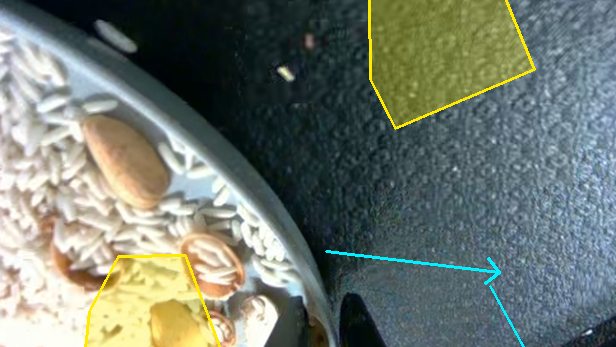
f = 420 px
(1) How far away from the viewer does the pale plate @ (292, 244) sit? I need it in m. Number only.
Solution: 0.087
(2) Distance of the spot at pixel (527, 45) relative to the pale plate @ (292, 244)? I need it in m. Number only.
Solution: 0.058
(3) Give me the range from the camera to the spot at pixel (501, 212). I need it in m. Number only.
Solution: 0.089
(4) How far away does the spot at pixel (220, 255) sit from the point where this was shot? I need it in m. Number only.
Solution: 0.088
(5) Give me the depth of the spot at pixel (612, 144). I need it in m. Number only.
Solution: 0.077
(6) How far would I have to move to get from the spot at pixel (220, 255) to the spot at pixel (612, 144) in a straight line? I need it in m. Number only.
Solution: 0.082
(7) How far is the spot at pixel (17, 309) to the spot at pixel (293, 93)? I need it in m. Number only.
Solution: 0.080
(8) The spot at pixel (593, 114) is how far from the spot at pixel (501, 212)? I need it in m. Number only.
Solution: 0.027
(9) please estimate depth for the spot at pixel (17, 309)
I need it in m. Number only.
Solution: 0.097
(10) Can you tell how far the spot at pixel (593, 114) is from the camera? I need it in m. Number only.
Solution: 0.074
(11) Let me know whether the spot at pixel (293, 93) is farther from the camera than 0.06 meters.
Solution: yes
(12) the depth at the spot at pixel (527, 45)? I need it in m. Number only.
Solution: 0.069
